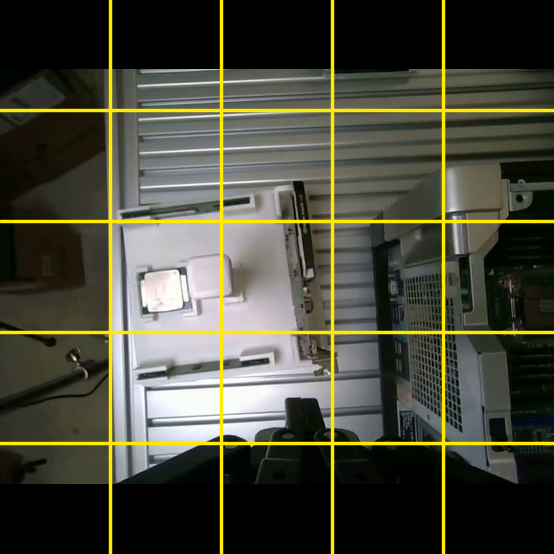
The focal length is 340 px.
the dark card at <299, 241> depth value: 30 cm.
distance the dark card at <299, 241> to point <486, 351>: 16 cm.
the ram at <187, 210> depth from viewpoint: 36 cm.
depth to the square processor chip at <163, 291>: 36 cm.
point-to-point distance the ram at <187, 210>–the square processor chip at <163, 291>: 9 cm.
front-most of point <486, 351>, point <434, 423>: Point <486, 351>.
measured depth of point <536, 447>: 35 cm.
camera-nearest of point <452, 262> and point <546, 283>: Point <452, 262>.
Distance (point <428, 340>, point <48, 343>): 135 cm.
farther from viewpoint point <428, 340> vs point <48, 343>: Point <48, 343>.
